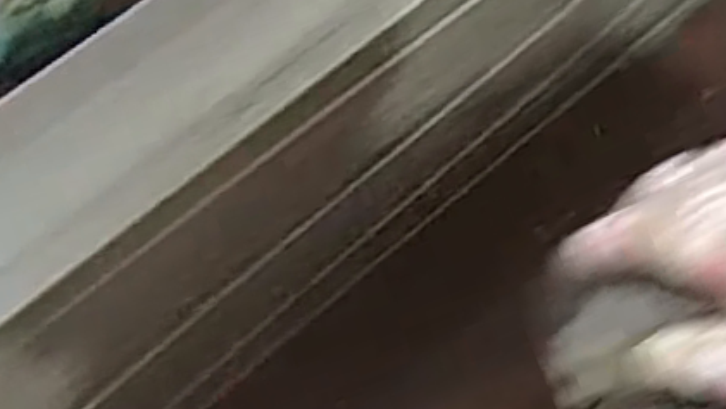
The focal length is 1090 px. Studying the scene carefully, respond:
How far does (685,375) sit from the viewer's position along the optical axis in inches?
14.45

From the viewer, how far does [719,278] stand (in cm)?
35.2

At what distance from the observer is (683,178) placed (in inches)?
15.24

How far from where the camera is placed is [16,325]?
11.75 inches

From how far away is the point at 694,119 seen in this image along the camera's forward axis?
0.594m

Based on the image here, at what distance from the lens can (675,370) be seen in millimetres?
371

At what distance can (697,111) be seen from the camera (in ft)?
1.943

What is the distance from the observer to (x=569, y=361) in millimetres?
404

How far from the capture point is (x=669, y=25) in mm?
596
